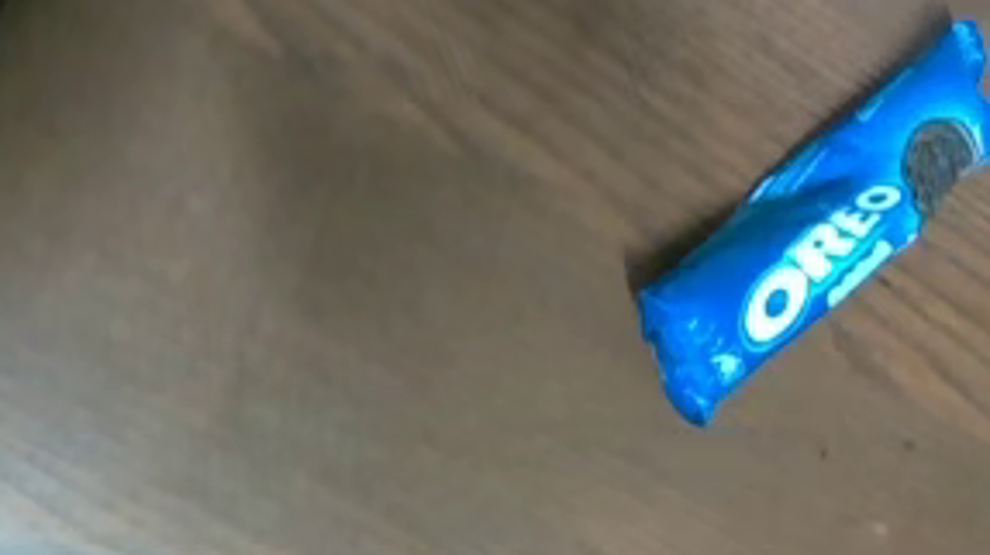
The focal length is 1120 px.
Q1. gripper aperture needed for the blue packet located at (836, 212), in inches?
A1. 2.2

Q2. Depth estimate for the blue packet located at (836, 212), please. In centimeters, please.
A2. 41.3

